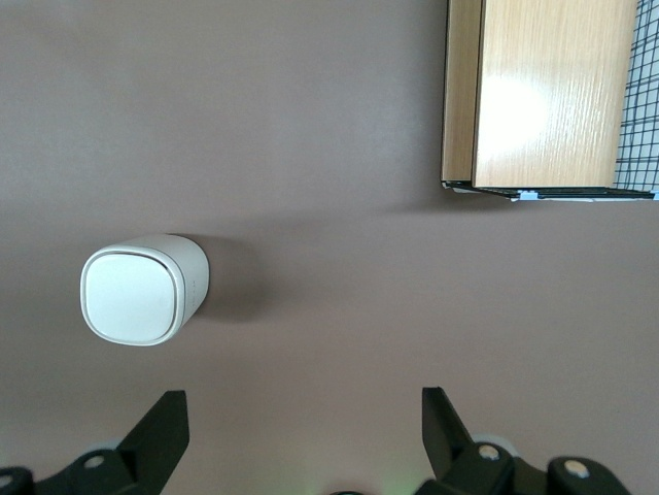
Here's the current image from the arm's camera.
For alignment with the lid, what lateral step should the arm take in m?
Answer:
left 0.248 m
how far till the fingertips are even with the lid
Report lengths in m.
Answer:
0.334 m
